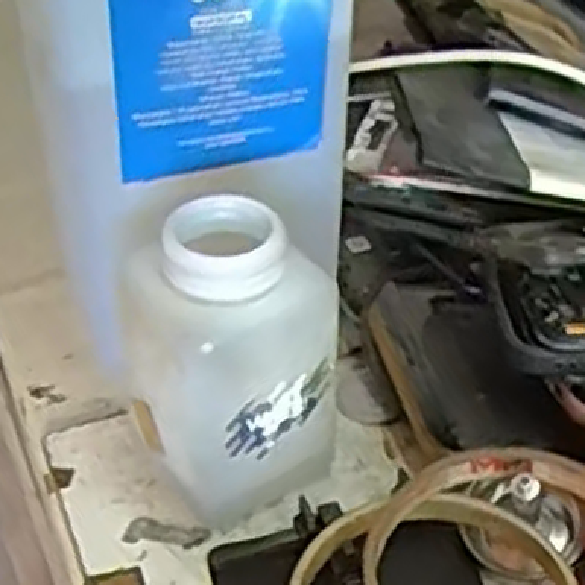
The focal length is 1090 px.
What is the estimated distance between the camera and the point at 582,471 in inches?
12.42

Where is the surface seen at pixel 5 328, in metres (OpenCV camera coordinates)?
(-0.112, 0.015, 0.432)

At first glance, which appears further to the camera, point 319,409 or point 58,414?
point 58,414

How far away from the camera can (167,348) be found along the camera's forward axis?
12.14 inches

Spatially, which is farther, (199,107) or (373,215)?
(373,215)

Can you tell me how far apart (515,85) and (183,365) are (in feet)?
0.54

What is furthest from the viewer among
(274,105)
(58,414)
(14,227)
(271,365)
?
(14,227)

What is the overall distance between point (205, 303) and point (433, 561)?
0.356 ft

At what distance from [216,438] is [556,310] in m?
0.12

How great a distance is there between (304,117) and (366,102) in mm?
100

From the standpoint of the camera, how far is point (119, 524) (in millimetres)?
350

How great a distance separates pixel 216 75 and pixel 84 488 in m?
0.14

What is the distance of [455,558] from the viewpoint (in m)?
0.33

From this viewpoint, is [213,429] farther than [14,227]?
No

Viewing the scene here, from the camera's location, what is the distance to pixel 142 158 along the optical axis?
13.47 inches

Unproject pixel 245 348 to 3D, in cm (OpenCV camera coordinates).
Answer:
(-1.3, 1.6, 30.3)

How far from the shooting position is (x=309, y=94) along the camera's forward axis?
1.154 ft

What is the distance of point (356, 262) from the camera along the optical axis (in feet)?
1.42

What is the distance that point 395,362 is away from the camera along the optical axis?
37.2 centimetres

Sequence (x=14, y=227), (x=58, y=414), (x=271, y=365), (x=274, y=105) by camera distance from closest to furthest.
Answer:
(x=271, y=365)
(x=274, y=105)
(x=58, y=414)
(x=14, y=227)

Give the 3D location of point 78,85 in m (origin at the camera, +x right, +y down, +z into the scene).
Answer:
(-0.062, -0.059, 0.326)

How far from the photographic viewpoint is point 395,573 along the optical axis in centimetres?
32.4

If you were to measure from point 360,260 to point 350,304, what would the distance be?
3.0 cm
